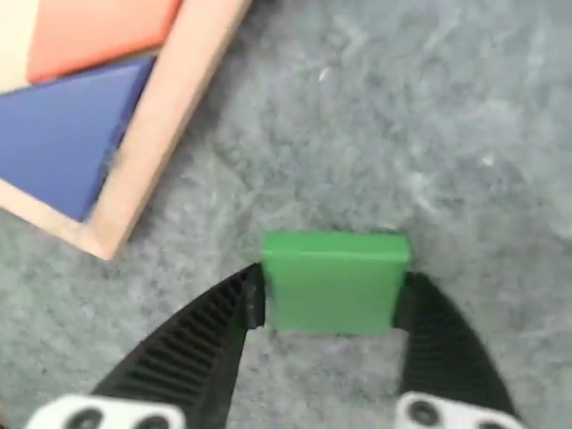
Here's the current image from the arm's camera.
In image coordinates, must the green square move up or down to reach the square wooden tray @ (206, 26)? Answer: Up.
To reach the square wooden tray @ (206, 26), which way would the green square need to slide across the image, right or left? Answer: Left.
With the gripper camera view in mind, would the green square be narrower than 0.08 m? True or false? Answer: True.
